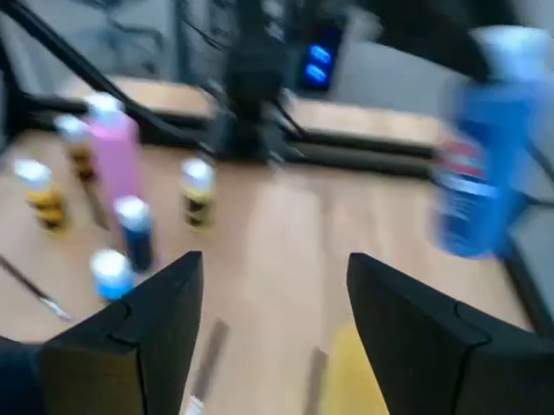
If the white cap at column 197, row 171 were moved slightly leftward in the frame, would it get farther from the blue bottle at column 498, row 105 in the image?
yes
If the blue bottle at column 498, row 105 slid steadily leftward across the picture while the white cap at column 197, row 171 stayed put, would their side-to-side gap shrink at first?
yes
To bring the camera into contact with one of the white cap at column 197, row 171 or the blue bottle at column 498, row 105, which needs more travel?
the white cap
